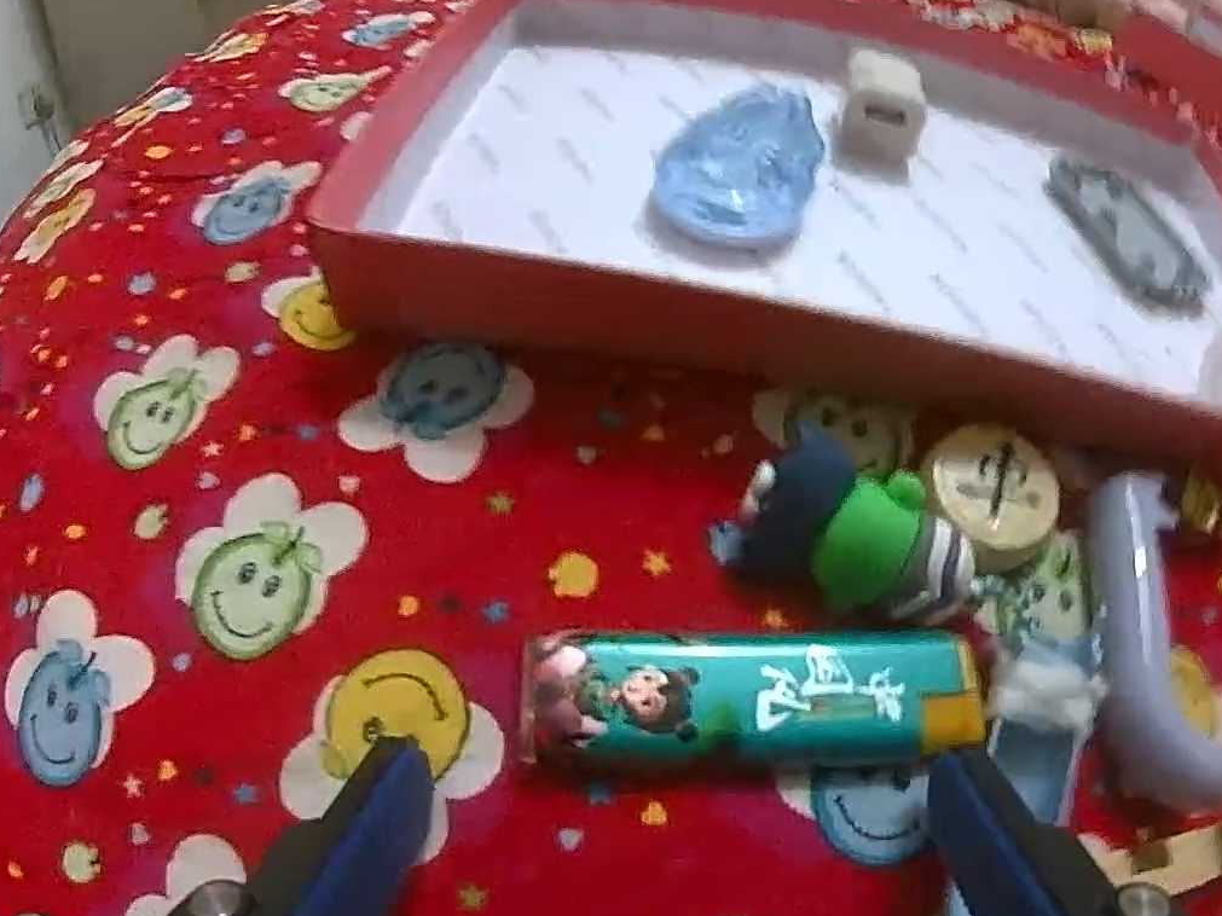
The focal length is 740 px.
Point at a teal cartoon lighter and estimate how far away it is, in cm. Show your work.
Pixel: (752, 699)
Opposite edges: (755, 636), (757, 767)
Size in pixels = sqrt((757 - 755)^2 + (767 - 636)^2) = 131 px
True size: about 2.2 cm
Distance = focal length * true size / size in pixels = 740 * 2.2 / 131 = 12.4 cm
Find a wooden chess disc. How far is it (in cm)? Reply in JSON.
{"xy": [991, 483], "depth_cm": 14.0}
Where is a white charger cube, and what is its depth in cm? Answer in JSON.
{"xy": [879, 109], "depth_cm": 18.8}
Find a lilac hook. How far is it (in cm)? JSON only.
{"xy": [1148, 644], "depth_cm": 12.1}
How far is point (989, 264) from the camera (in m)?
0.187
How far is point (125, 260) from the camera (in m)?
0.161
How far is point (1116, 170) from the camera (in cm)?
23.3
